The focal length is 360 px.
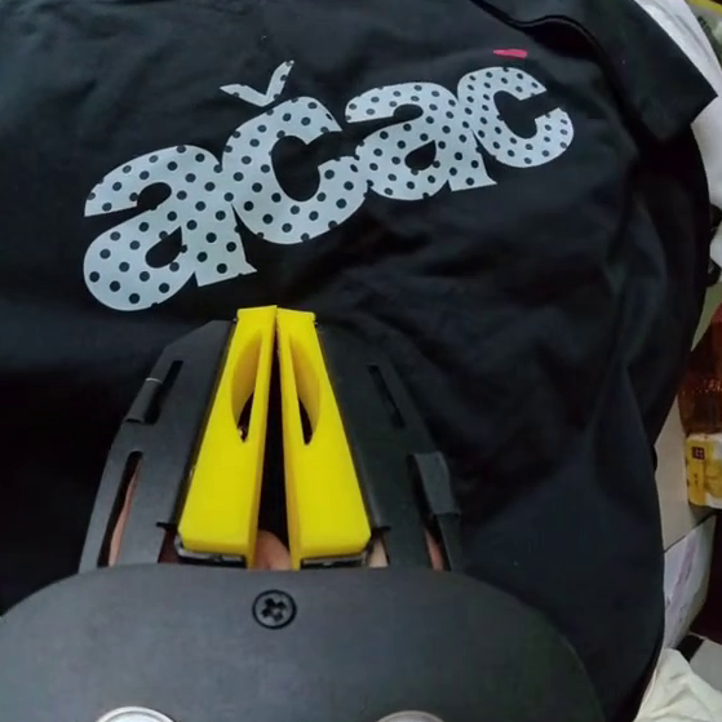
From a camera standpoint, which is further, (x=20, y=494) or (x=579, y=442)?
(x=579, y=442)

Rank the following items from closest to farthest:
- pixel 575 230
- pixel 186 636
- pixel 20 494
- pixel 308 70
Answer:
pixel 186 636 < pixel 20 494 < pixel 308 70 < pixel 575 230

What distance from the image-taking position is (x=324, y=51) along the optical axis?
18.7cm

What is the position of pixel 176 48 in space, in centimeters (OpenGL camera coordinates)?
(-10.8, 20.2, -15.6)

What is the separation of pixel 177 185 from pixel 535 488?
27.3 cm

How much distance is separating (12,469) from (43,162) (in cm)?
17.1

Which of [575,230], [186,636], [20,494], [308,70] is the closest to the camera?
[186,636]

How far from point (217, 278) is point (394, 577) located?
157 millimetres

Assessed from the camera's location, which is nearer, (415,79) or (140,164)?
(140,164)

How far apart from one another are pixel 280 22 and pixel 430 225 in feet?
0.590

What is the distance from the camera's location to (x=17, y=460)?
0.125m

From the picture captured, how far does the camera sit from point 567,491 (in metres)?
0.215

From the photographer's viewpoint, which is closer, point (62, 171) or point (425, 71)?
point (62, 171)

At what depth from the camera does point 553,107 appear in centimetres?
23.5

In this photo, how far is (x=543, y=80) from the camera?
0.233 meters

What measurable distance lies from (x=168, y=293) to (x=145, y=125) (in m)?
0.103

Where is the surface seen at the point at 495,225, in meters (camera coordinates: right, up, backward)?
(0.087, 0.082, -0.212)

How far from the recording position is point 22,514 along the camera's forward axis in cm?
12.6

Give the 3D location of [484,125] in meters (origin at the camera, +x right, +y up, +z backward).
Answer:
(0.095, 0.161, -0.219)

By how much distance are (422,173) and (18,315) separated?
0.785 feet

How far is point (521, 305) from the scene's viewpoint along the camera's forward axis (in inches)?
8.22

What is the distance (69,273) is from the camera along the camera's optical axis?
137mm

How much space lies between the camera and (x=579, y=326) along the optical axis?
0.218 metres
